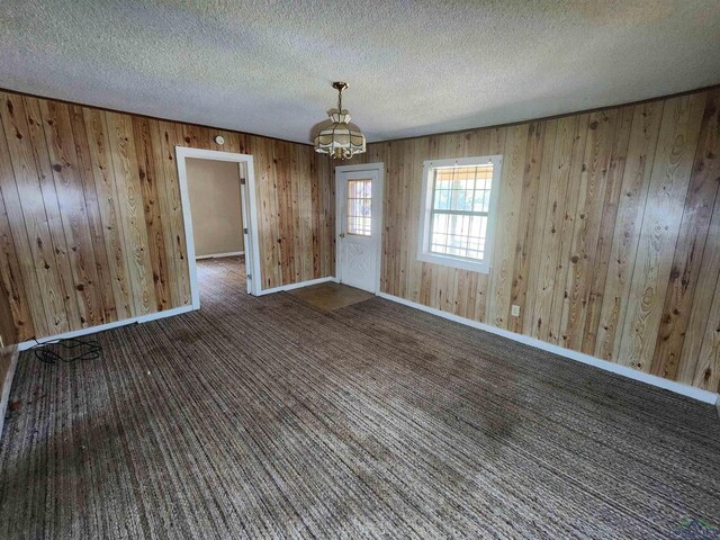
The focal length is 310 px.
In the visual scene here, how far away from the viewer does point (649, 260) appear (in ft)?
8.39

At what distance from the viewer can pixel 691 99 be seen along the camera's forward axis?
227cm

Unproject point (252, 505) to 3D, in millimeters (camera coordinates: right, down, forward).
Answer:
(-545, 1195, 1547)

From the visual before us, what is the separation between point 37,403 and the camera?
2.26 m

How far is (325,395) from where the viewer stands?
95.3 inches

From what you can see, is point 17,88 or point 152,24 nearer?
point 152,24

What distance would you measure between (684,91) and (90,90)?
463 centimetres

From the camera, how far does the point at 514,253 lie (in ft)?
11.0

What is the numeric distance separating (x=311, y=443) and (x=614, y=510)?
5.44ft

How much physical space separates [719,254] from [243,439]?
3.65 meters

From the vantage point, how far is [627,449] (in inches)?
76.5

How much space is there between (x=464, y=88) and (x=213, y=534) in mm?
3120

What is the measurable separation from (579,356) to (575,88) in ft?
7.85

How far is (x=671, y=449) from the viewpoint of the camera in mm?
1949

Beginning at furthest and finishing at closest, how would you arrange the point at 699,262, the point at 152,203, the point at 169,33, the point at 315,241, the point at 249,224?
the point at 315,241 → the point at 249,224 → the point at 152,203 → the point at 699,262 → the point at 169,33

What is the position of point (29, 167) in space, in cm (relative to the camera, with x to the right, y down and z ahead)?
(-302, -94, 279)

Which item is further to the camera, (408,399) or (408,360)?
(408,360)

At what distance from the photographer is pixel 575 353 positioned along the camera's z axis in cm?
304

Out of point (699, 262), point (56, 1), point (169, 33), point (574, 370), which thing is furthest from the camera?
point (574, 370)

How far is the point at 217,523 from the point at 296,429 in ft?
2.20

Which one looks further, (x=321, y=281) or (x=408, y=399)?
(x=321, y=281)

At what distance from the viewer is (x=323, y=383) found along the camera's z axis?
2576 mm

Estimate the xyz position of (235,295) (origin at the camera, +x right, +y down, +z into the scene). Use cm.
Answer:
(-195, 40, 478)
